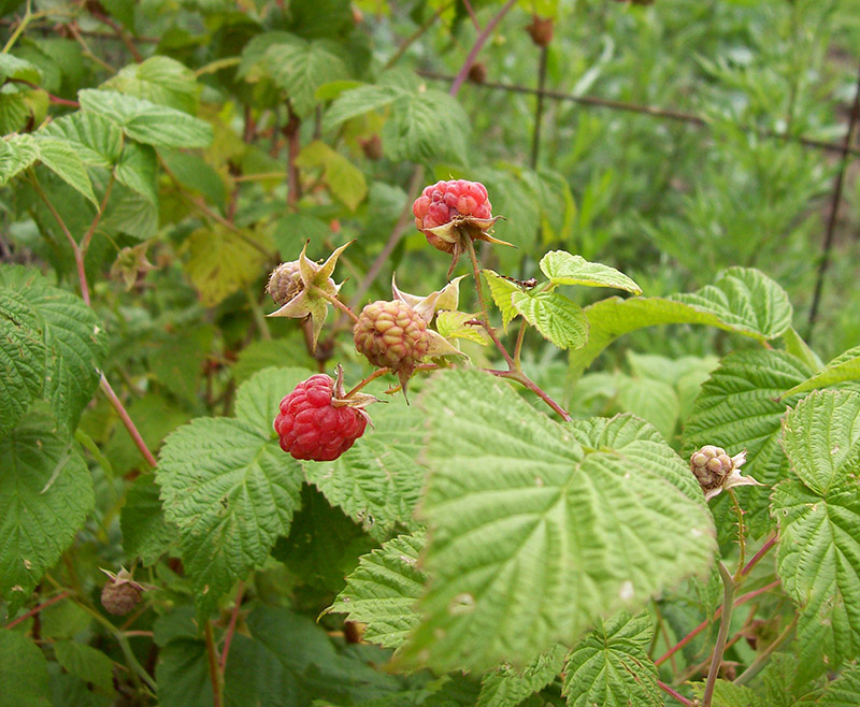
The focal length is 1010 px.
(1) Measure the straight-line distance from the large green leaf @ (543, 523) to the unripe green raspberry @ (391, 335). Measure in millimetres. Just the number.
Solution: 48
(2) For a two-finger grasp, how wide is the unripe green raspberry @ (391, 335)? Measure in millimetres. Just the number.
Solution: 15
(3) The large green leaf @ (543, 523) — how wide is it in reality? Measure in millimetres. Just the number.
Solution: 48
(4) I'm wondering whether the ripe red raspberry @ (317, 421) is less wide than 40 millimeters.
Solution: yes
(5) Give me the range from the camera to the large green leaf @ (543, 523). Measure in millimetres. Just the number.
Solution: 174
